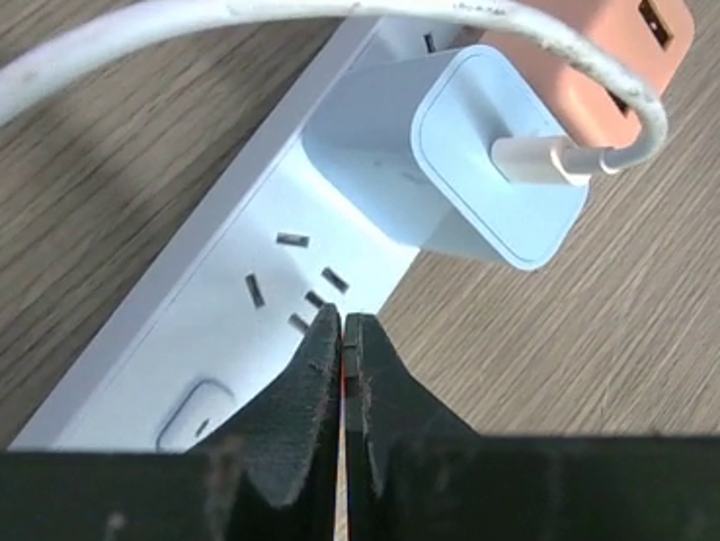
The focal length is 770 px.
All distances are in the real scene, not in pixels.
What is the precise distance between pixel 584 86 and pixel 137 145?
0.098 meters

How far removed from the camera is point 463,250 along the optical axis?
153 millimetres

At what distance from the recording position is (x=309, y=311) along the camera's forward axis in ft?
0.557

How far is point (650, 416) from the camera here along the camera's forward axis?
282 mm

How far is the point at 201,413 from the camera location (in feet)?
0.524

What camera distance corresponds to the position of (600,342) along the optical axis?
26.3 centimetres

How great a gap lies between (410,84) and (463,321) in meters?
0.107

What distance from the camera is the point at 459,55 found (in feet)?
0.433

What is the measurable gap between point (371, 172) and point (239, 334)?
0.147 feet

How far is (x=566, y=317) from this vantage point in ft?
0.828

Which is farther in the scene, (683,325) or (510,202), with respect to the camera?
(683,325)

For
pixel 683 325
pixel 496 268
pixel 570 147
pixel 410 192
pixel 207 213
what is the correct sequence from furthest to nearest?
pixel 683 325 > pixel 496 268 > pixel 207 213 > pixel 410 192 > pixel 570 147

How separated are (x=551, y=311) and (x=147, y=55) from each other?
0.485 feet

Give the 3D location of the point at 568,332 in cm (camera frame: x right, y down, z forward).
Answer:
(6.9, 2.0, 25.4)

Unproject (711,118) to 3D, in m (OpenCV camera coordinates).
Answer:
(0.130, -0.056, 0.278)

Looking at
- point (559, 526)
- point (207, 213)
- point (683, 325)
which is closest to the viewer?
point (559, 526)

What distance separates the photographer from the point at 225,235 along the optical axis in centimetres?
15.8

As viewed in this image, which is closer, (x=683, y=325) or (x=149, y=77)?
(x=149, y=77)

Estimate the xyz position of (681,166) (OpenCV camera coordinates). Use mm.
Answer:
(116, -37, 273)

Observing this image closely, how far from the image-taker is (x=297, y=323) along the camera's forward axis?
16.9 centimetres

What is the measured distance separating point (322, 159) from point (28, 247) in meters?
0.066

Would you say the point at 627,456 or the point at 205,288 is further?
the point at 205,288

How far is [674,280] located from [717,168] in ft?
0.151
